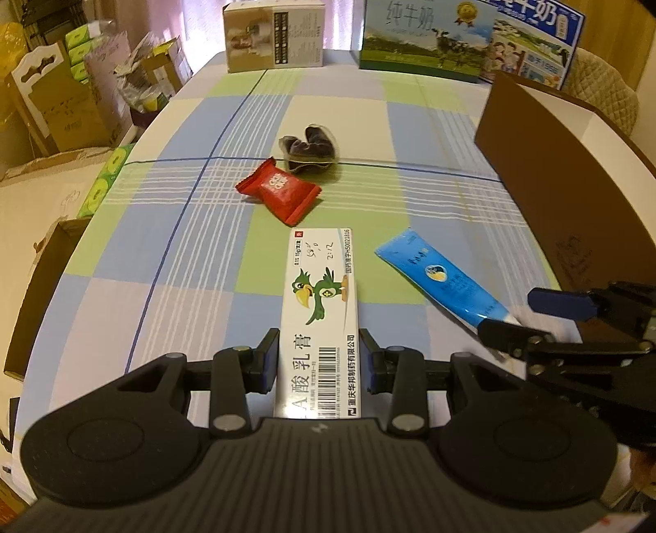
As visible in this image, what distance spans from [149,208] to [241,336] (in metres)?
0.177

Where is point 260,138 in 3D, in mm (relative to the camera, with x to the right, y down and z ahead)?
(-73, -151, 349)

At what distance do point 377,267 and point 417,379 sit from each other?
171 millimetres

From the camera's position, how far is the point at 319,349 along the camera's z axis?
0.450 feet

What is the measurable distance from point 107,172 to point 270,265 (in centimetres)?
62.8

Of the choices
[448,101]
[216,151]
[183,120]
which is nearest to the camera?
[216,151]

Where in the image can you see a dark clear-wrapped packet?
(309,150)

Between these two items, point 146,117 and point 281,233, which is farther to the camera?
point 146,117

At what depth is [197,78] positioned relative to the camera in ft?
1.539

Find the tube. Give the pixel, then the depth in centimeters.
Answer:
(438, 283), 22.3 centimeters

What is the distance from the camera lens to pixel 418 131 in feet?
1.228

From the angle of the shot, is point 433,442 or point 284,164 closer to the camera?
point 433,442

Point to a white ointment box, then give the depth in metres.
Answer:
(320, 320), 0.146 metres

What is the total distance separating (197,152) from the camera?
331 mm

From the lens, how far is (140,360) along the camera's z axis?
0.187 metres

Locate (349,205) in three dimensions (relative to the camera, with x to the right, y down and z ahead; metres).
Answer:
(0.027, -0.053, 0.285)

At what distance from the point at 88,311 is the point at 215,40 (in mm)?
1521

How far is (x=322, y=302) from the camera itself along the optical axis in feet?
0.497

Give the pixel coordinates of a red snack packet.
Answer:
[279, 191]

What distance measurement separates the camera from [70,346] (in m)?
0.185

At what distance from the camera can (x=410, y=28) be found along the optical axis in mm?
427
